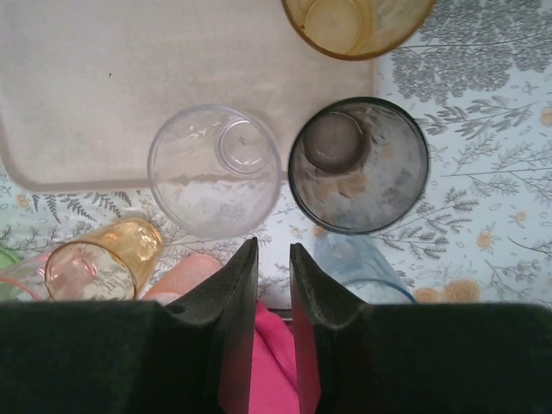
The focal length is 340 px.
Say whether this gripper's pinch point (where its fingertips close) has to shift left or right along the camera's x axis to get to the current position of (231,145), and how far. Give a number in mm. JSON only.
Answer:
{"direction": "left", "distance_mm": 44}

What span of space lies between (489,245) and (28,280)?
45.8cm

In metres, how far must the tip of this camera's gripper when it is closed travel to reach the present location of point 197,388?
0.099

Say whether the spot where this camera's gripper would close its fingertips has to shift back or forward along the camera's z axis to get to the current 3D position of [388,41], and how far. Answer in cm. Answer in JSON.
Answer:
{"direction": "forward", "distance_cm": 3.4}

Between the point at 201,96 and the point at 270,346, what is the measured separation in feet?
0.870

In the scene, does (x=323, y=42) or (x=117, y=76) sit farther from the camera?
(x=117, y=76)

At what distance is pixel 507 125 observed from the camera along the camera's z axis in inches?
12.62

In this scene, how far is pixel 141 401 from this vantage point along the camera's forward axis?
31 millimetres

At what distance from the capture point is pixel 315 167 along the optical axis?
0.327m

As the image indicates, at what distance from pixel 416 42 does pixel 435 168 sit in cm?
12.0

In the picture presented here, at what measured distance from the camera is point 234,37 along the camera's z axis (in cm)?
30.9

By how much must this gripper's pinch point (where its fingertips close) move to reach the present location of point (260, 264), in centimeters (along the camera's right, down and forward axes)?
(-1.8, 4.7, 23.1)

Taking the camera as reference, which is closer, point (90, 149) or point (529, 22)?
point (529, 22)

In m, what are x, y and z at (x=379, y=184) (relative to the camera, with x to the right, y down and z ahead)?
(0.076, -0.016, 0.254)

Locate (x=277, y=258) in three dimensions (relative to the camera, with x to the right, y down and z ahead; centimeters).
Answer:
(-0.1, 5.9, 37.7)

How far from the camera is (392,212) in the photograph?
0.211m

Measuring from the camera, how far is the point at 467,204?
0.346 meters

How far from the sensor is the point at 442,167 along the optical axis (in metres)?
0.337

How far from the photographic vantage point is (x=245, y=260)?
116 millimetres

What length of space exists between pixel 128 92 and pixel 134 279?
180 mm

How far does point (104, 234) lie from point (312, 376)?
29.0cm

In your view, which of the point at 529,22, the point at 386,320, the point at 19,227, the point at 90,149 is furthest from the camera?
the point at 19,227

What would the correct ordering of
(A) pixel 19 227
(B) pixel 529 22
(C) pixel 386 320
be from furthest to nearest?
(A) pixel 19 227 > (B) pixel 529 22 > (C) pixel 386 320

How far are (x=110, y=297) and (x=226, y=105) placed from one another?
0.884 feet

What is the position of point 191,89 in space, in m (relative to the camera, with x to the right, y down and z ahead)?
(-0.083, -0.112, 0.325)

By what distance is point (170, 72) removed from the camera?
0.321 m
